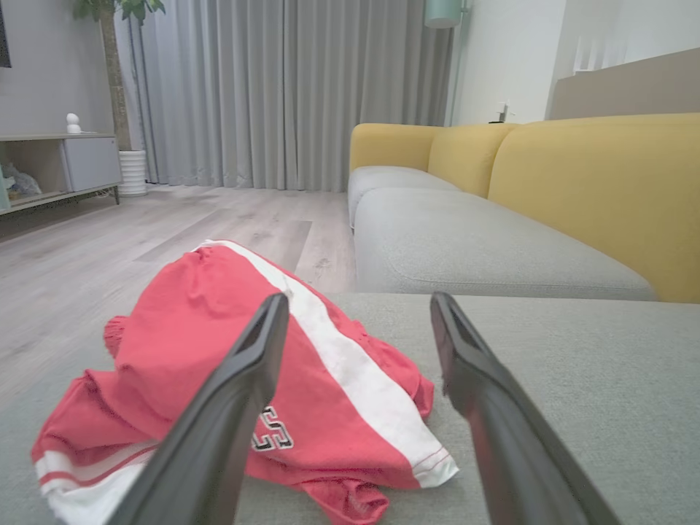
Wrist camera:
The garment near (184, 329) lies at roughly 0.24 meters from the camera.
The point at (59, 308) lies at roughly 1.20 meters from the camera.
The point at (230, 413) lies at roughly 0.07 meters from the camera.
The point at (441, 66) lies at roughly 3.45 meters from the camera.
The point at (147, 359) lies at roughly 0.20 meters from the camera.
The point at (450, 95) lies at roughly 3.40 meters from the camera.
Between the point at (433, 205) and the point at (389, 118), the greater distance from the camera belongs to the point at (389, 118).
